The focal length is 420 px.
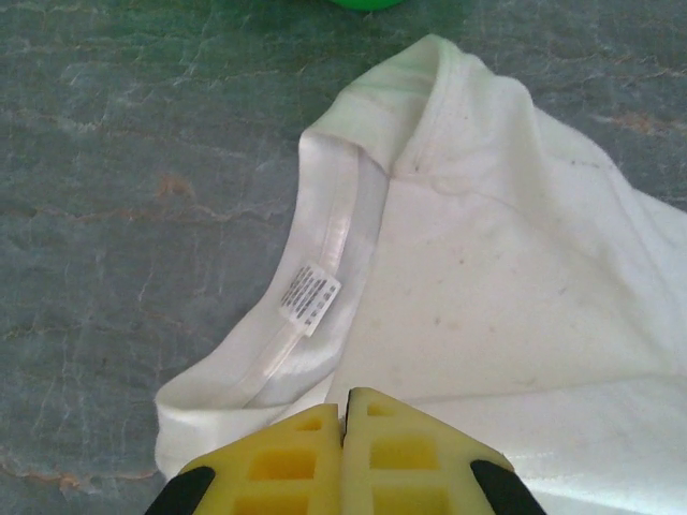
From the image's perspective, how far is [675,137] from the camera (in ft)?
0.70

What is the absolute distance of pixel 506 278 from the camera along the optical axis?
0.21 meters

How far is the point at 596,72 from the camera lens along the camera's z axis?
0.711ft

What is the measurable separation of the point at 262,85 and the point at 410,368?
0.525 ft

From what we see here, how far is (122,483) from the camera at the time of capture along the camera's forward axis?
0.20 meters

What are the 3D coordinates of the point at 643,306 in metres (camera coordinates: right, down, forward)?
(0.146, 0.023, 0.200)

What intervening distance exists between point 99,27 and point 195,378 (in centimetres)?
18.7

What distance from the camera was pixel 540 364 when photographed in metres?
0.20

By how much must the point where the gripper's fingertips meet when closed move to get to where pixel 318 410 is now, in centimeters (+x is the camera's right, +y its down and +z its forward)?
(-0.5, -0.5, -1.0)

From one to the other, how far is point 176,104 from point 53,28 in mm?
77

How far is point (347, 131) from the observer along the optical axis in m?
0.20

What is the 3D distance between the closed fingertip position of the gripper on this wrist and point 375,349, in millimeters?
112

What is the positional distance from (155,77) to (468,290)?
0.628ft

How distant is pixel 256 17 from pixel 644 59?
0.20 m

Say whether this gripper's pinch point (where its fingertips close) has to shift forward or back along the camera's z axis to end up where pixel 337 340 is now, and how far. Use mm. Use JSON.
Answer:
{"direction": "forward", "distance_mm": 112}

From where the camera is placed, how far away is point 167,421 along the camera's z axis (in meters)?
0.19

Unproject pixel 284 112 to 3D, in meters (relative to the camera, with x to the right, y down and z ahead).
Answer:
(-0.027, -0.074, 0.214)

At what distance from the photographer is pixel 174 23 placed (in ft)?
0.71

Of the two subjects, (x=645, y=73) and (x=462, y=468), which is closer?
(x=462, y=468)

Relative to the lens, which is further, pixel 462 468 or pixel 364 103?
pixel 364 103

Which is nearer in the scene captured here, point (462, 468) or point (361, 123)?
point (462, 468)

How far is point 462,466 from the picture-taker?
62mm

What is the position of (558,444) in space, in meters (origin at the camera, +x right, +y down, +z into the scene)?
(0.102, 0.086, 0.193)

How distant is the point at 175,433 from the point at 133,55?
7.41 inches

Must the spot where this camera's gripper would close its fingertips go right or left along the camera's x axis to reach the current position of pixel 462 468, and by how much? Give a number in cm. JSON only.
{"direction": "right", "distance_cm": 1.7}
